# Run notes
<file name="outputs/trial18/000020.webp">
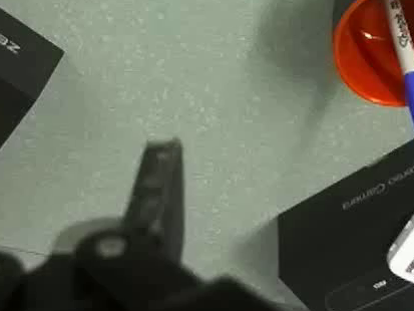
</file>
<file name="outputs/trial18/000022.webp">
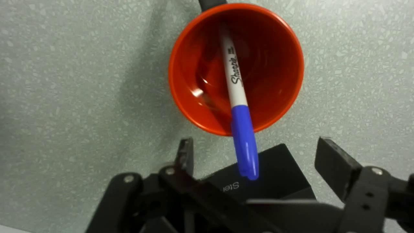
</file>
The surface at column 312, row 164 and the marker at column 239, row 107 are 17.2 cm apart.
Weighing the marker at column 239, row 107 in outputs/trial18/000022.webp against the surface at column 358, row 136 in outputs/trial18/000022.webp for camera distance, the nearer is the marker at column 239, row 107 in outputs/trial18/000022.webp.
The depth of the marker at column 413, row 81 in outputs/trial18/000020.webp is 46.4 cm.
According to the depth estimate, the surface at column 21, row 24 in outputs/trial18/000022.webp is 22.2 cm from the camera.
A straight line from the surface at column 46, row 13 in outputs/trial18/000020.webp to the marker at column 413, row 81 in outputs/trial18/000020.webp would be 27.8 cm long.
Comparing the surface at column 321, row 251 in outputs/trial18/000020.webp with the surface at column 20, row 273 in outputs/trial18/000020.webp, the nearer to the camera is the surface at column 20, row 273 in outputs/trial18/000020.webp.
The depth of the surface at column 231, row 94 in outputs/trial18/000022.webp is 17.3 cm.
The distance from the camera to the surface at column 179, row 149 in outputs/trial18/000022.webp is 14.1 cm.
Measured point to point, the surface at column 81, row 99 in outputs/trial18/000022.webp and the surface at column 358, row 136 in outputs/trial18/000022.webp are 30.9 cm apart.
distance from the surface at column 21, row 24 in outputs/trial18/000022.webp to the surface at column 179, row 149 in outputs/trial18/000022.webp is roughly 20.6 cm
